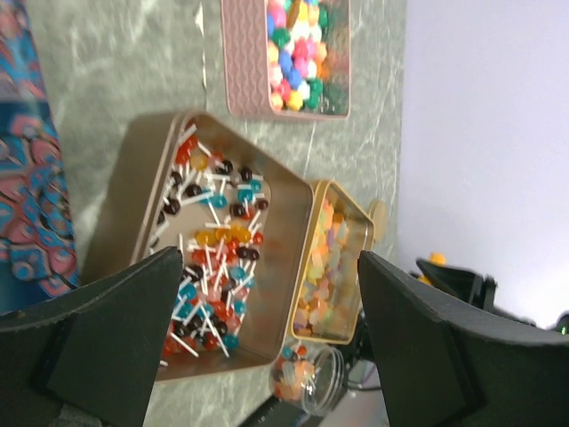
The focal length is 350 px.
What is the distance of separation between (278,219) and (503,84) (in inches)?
24.63

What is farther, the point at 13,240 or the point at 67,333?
the point at 13,240

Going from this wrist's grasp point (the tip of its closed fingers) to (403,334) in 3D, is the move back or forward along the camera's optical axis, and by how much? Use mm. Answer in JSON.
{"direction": "back", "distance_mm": 54}

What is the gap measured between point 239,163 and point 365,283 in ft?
0.725

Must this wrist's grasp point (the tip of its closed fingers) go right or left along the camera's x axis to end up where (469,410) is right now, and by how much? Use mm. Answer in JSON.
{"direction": "right", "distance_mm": 41}

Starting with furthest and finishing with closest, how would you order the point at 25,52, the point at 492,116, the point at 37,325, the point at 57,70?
the point at 492,116 → the point at 57,70 → the point at 25,52 → the point at 37,325

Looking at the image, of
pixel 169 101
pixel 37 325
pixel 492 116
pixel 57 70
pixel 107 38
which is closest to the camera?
pixel 37 325

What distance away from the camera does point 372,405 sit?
2.624 feet

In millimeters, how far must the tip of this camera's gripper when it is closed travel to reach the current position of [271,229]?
234

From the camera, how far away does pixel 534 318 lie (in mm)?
749

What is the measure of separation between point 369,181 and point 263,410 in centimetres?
42.3

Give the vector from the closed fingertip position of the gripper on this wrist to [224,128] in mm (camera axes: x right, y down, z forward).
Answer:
(-37, -82, 107)

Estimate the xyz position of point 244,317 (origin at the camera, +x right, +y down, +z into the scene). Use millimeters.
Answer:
(-41, 107, 369)

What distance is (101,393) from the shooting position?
0.085 metres

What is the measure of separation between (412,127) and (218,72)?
62.7 cm

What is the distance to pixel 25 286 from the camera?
0.666ft

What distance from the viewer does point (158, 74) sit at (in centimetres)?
26.7

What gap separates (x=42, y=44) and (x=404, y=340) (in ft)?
0.805

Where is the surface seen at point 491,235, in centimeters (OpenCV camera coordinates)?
(46.4, 4.3, 77.0)

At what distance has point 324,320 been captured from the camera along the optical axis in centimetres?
51.5

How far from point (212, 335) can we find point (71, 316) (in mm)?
264

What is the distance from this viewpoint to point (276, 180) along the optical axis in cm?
36.3

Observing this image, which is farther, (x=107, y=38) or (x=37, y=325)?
(x=107, y=38)

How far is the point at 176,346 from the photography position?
29.1 centimetres

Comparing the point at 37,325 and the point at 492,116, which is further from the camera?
the point at 492,116

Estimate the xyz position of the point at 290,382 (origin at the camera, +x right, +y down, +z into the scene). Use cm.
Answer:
(0.9, 20.5, 42.5)

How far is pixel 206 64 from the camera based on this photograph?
305mm
